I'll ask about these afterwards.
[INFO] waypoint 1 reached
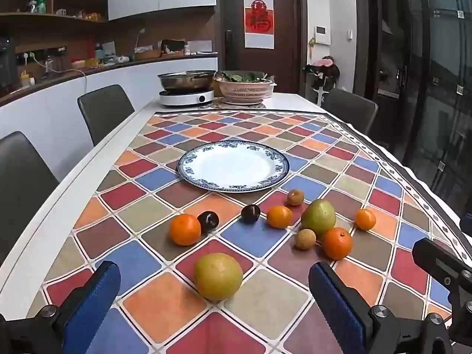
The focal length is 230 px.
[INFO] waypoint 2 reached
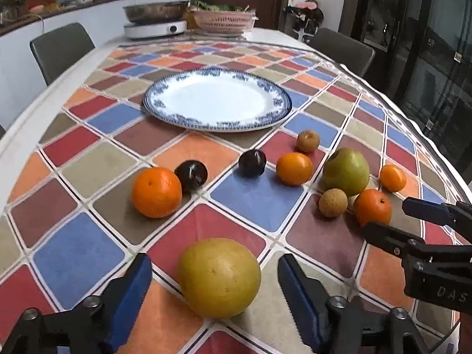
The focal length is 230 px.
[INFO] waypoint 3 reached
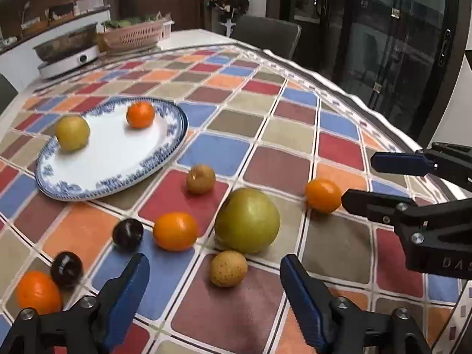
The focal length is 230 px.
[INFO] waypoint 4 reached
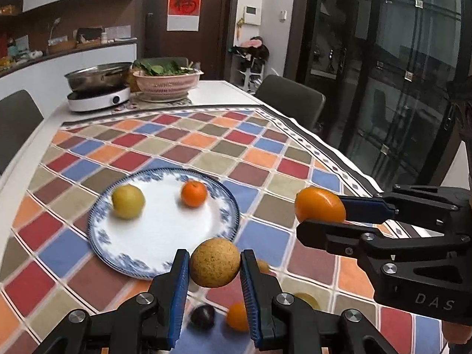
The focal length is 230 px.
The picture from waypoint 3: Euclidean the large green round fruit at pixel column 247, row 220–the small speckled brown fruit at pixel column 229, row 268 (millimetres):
35
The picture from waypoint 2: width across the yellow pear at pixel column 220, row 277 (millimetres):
45
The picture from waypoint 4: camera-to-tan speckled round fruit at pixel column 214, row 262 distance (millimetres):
104
